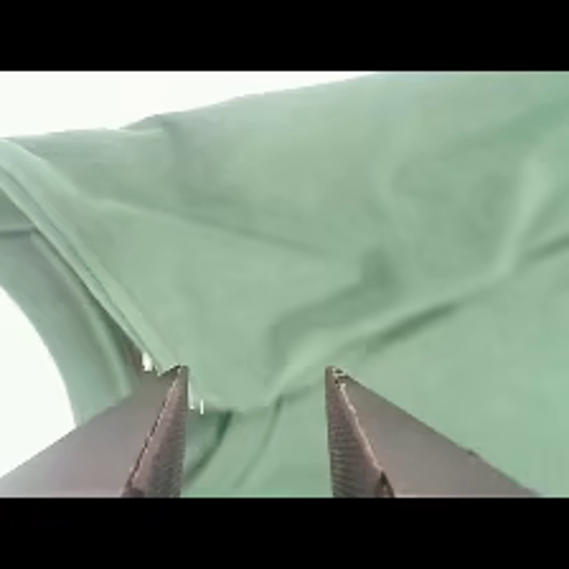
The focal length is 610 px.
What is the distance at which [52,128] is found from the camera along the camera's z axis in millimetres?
226

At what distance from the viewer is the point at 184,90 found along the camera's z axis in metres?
0.241

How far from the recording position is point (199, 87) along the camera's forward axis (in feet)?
0.794

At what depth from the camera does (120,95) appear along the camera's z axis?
0.762 feet

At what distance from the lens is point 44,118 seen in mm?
225

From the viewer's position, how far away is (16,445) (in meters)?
0.246

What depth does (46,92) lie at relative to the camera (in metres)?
0.223

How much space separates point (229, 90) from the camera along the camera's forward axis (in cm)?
24.6

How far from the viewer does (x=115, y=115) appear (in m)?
0.234

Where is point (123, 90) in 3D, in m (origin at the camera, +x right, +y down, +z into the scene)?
(-0.054, -0.078, 0.232)

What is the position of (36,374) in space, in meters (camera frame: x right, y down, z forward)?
(-0.090, 0.032, 0.242)

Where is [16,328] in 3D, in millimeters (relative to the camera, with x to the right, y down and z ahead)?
(-96, 13, 235)
